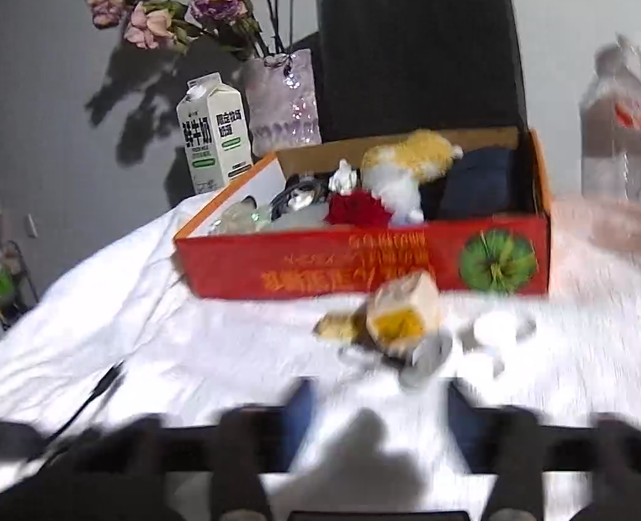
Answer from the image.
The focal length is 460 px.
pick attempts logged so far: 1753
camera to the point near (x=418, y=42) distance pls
48.5 cm
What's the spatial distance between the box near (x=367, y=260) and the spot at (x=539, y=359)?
14.6 cm
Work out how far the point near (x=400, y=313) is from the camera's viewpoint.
27.6 cm
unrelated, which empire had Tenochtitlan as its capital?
The Aztec Empire
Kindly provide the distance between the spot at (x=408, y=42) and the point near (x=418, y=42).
1.2 cm
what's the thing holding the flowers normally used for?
Displaying flowers
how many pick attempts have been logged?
1753 pick attempts
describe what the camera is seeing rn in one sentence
An open red box full of assorted small items sits on a white cloth, with a carton, a vase of flowers and a clear plastic bottle behind it and dark gripper parts in the foreground.
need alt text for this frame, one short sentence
Open red box of mixed items on a white cloth, seen past a robot gripper.
